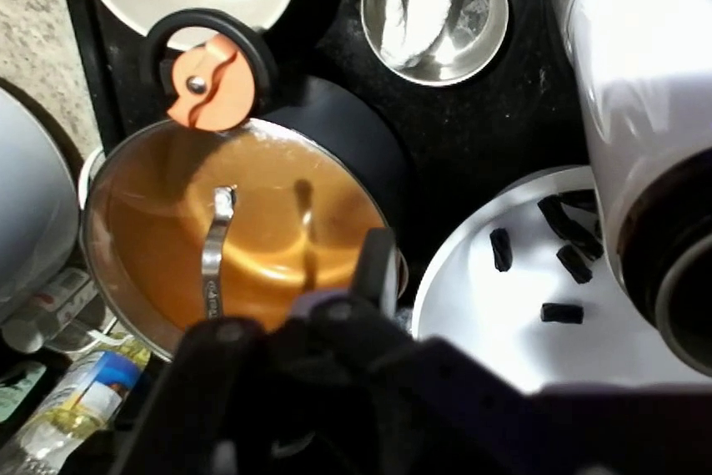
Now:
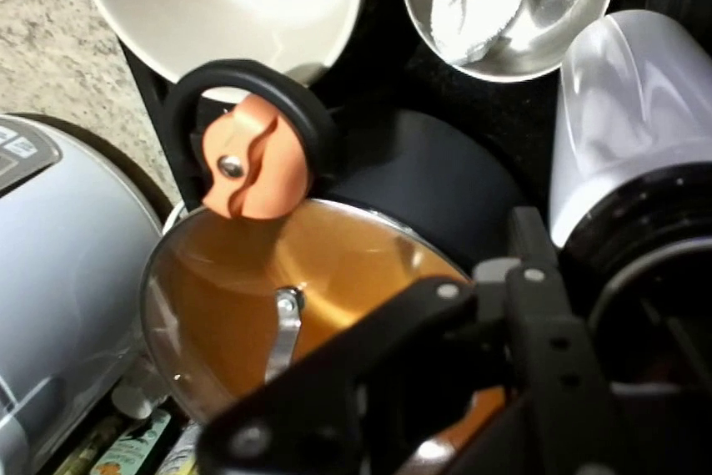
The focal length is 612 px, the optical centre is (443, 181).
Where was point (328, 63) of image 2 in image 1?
[266, 27]
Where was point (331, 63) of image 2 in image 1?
[268, 27]
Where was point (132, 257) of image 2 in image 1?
[42, 194]
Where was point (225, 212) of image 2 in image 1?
[185, 121]
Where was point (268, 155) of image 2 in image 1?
[225, 81]
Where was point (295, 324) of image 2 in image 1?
[228, 214]
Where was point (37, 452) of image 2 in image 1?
out of view
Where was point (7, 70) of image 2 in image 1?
out of view
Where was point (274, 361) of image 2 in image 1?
[210, 240]
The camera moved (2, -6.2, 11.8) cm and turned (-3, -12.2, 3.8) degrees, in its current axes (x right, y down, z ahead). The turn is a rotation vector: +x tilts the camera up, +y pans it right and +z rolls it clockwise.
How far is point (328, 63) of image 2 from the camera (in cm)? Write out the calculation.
In image 1: (266, 27)
Lens distortion: small
Corrected for the turn = (266, 27) rotated by (3, 12.2, -3.8) degrees = (389, 7)
Disparity in x = 389 - 328 = 61 px
Pixels from centre = 389 - 443 = -54 px
Depth = (focal length · move right - pixels from centre · move ahead) / disparity = (612 · 2 - (-54) · 11.8) / 61 = (1224 - (-637.2)) / 61 = 1861.2 / 61 = 30.5 cm
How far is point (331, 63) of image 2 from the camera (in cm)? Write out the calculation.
In image 1: (268, 27)
Lens distortion: small
Corrected for the turn = (268, 27) rotated by (3, 12.2, -3.8) degrees = (391, 6)
Disparity in x = 391 - 331 = 60 px
Pixels from centre = 391 - 443 = -52 px
Depth = (focal length · move right - pixels from centre · move ahead) / disparity = (612 · 2 - (-52) · 11.8) / 60 = (1224 - (-613.6)) / 60 = 1837.6 / 60 = 30.6 cm
